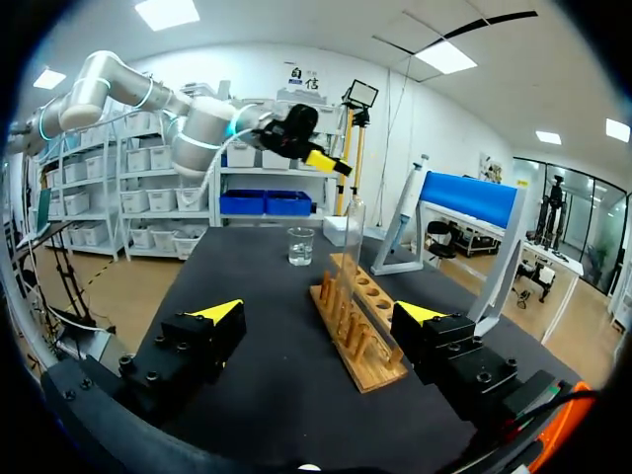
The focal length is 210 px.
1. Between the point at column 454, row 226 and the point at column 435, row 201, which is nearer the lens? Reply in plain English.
The point at column 435, row 201 is the nearer one.
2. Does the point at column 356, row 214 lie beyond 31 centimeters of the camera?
nope
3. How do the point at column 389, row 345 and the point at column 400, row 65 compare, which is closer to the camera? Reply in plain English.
The point at column 389, row 345 is closest.
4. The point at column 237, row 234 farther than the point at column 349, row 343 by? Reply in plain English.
It's 44.1 centimeters deeper.
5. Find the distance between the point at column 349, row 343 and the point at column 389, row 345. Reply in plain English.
Straight line: 7.7 centimeters.
